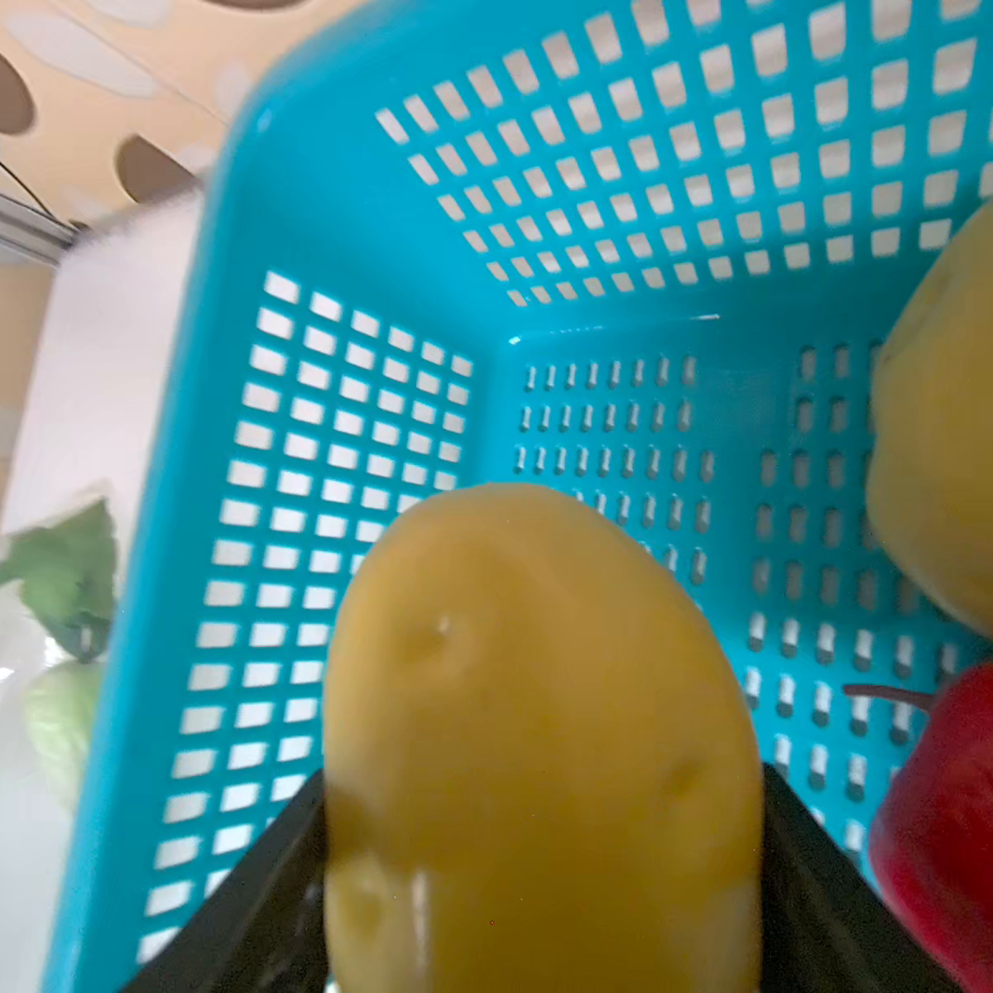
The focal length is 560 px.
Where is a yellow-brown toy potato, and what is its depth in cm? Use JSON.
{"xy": [541, 760], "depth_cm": 6.6}
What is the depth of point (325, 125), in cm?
15.2
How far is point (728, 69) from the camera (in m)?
0.118
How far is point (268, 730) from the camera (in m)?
0.164
